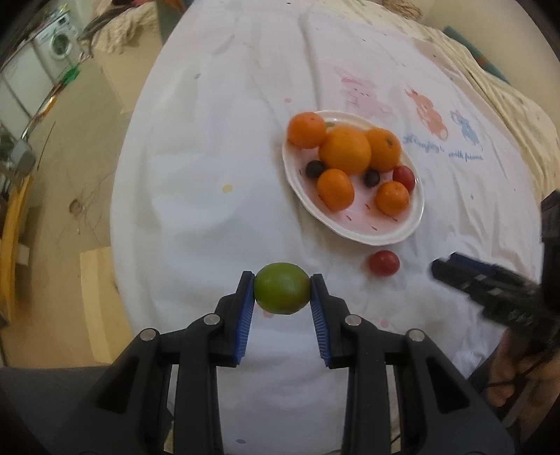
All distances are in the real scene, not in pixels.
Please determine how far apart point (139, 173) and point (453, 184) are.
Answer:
roughly 478 mm
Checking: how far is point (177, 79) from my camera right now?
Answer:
roughly 232 mm
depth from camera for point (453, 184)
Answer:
roughly 285 mm
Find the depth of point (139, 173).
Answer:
roughly 213 mm
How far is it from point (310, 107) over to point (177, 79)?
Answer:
roughly 203 mm
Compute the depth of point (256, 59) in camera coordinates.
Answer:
roughly 295 mm
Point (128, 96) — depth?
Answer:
roughly 591 mm
